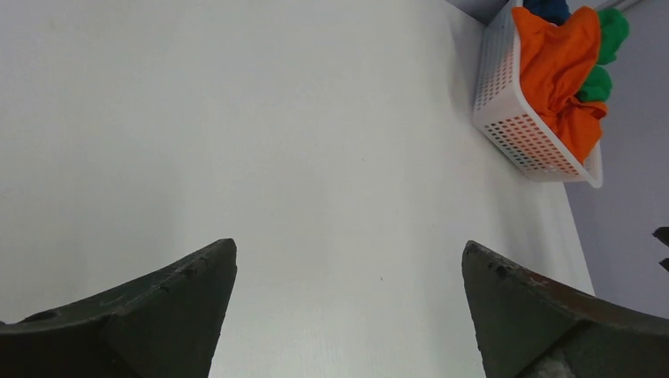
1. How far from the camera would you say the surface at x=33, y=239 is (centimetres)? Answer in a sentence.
As far as I can tell, the surface at x=33, y=239 is 24.9 cm from the camera.
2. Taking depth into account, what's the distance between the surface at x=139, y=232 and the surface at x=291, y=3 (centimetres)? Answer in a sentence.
distance from the surface at x=139, y=232 to the surface at x=291, y=3 is roughly 31.6 cm
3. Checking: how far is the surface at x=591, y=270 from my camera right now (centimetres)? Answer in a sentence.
The scene depth at the surface at x=591, y=270 is 77.5 cm.
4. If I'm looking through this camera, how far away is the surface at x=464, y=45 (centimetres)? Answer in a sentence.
The z-distance from the camera to the surface at x=464, y=45 is 69.6 cm.
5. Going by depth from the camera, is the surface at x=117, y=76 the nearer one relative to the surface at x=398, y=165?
yes
